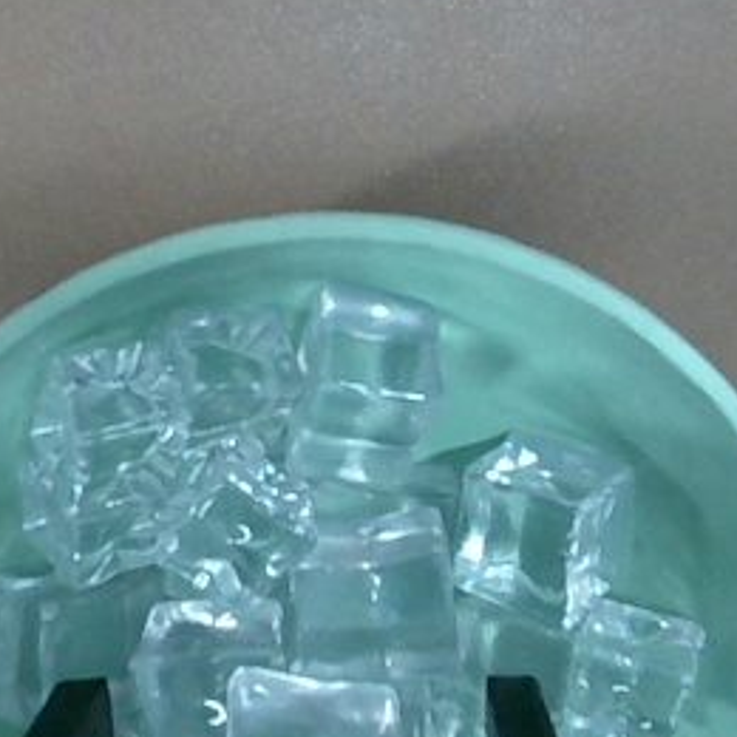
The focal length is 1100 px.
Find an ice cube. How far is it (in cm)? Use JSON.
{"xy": [548, 503], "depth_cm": 18.1}
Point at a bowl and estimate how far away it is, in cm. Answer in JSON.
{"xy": [554, 352], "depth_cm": 16.9}
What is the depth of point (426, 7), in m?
0.180
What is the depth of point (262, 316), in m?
0.172
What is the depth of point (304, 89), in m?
0.182
